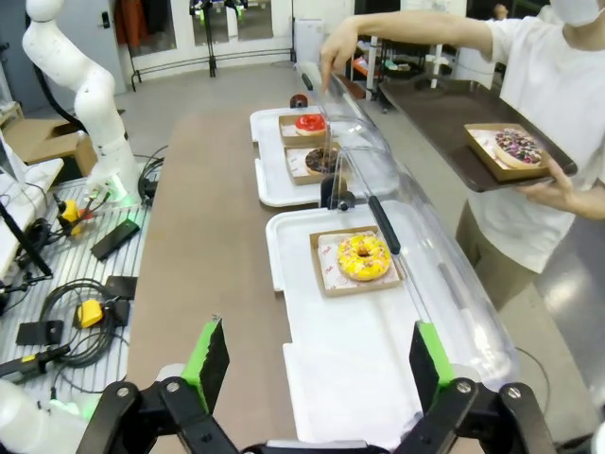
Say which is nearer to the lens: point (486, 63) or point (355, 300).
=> point (355, 300)
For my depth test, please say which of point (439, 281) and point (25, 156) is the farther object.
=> point (25, 156)
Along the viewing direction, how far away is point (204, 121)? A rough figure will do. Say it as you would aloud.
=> one hundred three centimetres
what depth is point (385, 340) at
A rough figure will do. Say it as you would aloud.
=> fifty centimetres
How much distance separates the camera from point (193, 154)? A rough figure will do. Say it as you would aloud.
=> eighty-nine centimetres
